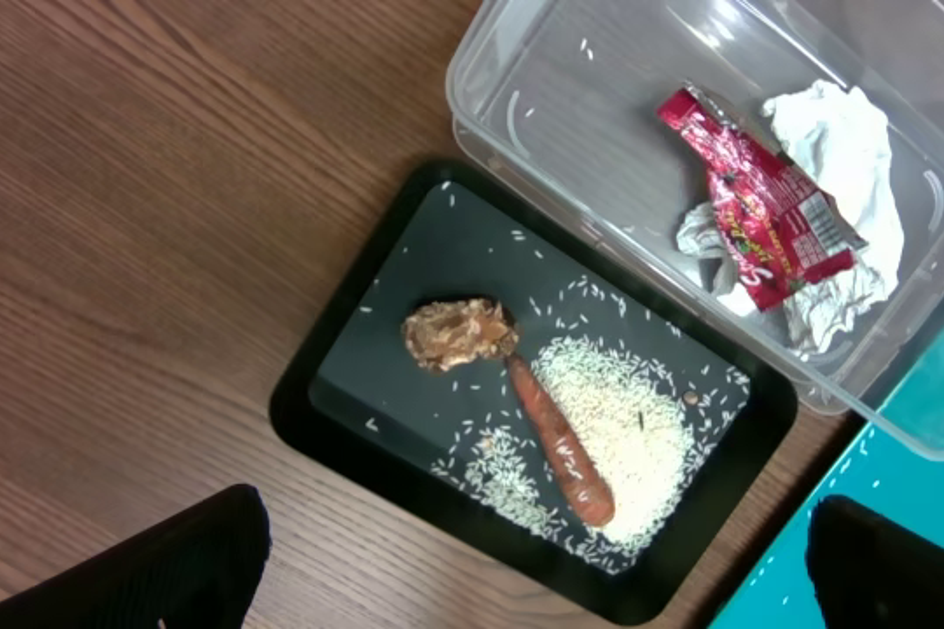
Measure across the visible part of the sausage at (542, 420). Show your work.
Real size ≈ 12.3 cm
Opposite edges: (505, 358), (604, 523)
Apparent size = √((604 - 505)² + (523 - 358)²) = 192 px
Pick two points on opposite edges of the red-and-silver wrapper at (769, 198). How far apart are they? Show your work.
Real size ≈ 11.2 cm
Opposite edges: (721, 105), (814, 283)
Apparent size = √((814 - 721)² + (283 - 105)²) = 201 px
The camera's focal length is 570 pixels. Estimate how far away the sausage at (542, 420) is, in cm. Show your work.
Distance from the camera = focal length · real size / apparent size = 570 · 12.3 / 192 = 36.5 cm
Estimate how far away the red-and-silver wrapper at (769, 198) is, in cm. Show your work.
Distance from the camera = focal length · real size / apparent size = 570 · 11.2 / 201 = 31.8 cm
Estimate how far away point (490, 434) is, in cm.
36.6
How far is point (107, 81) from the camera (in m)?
0.317
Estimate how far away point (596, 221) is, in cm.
29.0
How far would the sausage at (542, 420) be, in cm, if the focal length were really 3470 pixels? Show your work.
Distance from the camera = focal length · real size / apparent size = 3470 · 12.3 / 192 = 222.3 cm
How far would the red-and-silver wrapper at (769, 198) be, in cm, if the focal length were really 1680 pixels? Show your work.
Distance from the camera = focal length · real size / apparent size = 1680 · 11.2 / 201 = 93.6 cm
